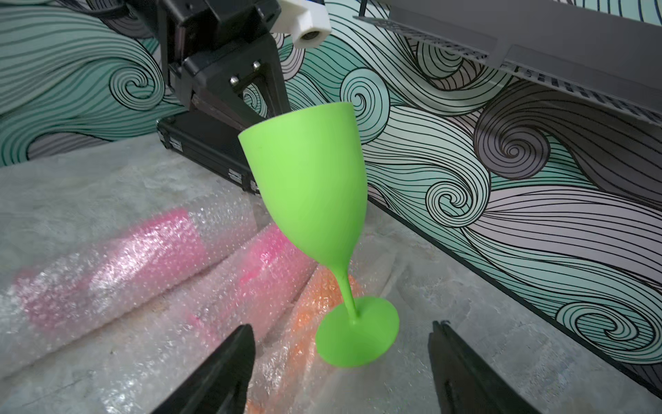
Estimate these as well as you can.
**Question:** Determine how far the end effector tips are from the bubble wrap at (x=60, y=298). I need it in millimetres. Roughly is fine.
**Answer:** 341

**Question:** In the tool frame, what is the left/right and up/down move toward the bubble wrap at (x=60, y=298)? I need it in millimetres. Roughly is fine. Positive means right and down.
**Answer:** (-300, 109)

